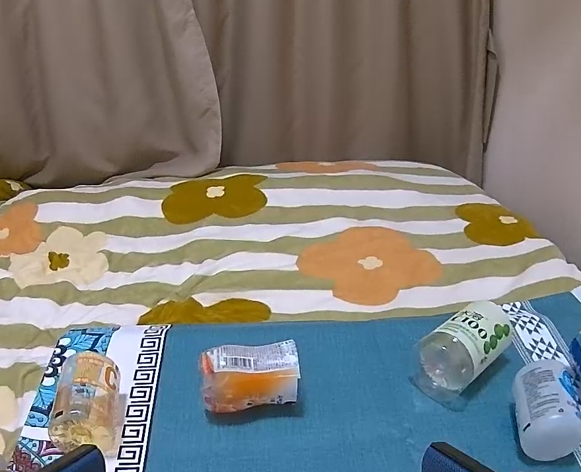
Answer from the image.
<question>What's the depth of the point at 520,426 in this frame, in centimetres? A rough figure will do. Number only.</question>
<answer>37</answer>
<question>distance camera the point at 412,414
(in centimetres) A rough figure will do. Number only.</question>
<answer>42</answer>
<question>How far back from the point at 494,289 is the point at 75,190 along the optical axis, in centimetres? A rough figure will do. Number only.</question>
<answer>41</answer>
